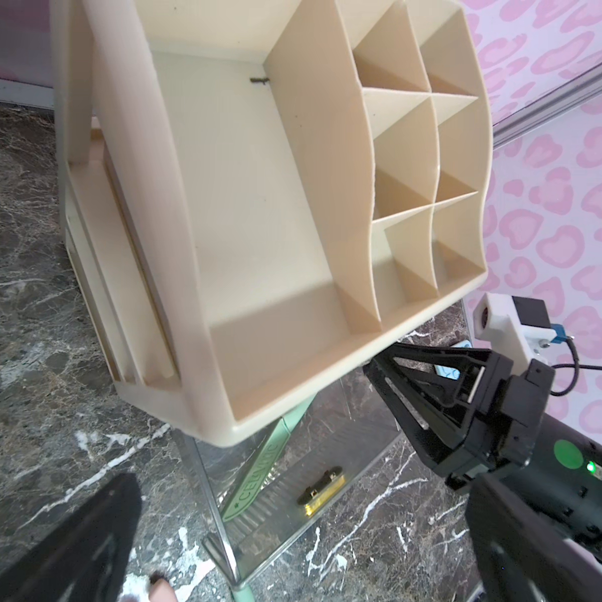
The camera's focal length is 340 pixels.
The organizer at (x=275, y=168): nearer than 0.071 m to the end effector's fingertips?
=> no
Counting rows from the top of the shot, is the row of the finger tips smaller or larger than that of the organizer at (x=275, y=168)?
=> larger
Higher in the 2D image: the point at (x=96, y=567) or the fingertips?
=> the fingertips
